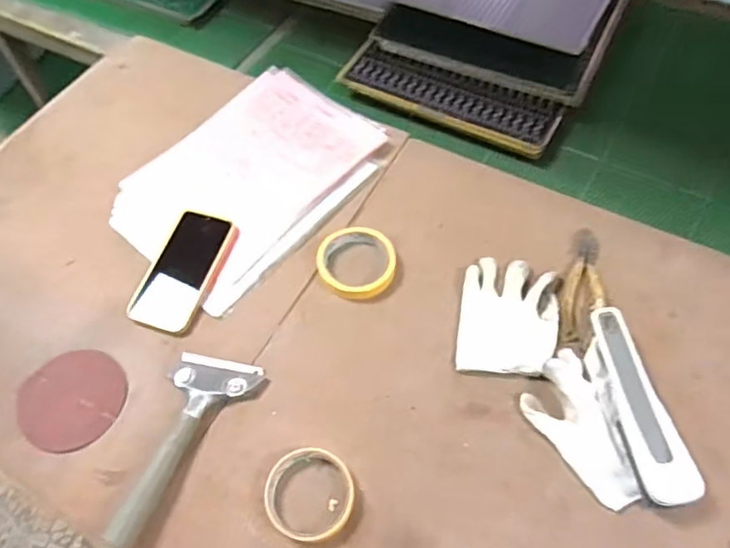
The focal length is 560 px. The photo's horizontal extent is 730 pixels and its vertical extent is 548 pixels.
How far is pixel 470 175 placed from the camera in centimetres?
76.9

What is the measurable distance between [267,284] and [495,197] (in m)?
0.318

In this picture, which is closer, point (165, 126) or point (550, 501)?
point (550, 501)

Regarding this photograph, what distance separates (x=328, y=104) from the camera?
0.851 metres

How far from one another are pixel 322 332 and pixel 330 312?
27mm

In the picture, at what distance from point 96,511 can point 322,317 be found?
0.314 metres

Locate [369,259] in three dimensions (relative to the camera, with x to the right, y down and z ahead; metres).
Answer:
(0.005, -0.017, 0.685)

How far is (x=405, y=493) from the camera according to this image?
55.0 cm

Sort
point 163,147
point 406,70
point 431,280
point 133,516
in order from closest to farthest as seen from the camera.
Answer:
1. point 133,516
2. point 431,280
3. point 163,147
4. point 406,70

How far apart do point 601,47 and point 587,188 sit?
0.863ft

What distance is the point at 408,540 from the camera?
1.734 feet

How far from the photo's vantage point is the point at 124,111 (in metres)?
0.852

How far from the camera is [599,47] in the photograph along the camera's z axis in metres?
0.903

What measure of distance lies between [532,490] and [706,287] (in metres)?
0.323

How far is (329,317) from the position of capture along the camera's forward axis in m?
0.661

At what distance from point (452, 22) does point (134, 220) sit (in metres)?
0.595

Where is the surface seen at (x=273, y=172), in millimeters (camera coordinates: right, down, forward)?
(-124, -136, 765)

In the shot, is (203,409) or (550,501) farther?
(203,409)

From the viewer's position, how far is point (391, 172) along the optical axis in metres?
0.776

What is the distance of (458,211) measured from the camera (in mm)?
735

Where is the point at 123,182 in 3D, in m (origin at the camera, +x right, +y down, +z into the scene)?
(-0.330, -0.124, 0.765)

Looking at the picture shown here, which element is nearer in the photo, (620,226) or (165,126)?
(620,226)

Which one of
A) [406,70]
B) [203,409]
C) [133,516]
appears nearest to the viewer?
[133,516]
